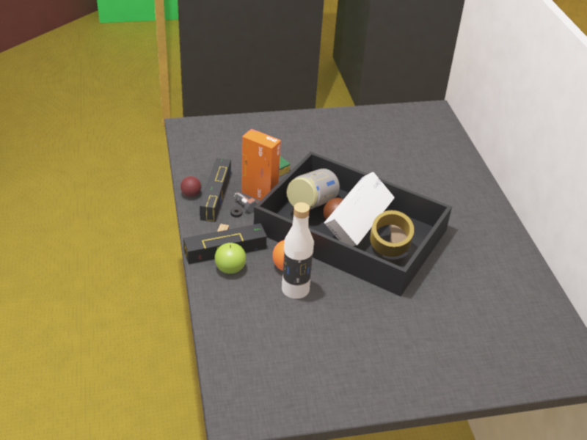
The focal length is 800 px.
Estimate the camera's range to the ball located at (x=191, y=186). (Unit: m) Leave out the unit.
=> 1.93
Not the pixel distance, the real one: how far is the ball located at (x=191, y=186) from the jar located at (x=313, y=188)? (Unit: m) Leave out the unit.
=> 0.30
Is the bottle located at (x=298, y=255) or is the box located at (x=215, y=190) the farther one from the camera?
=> box
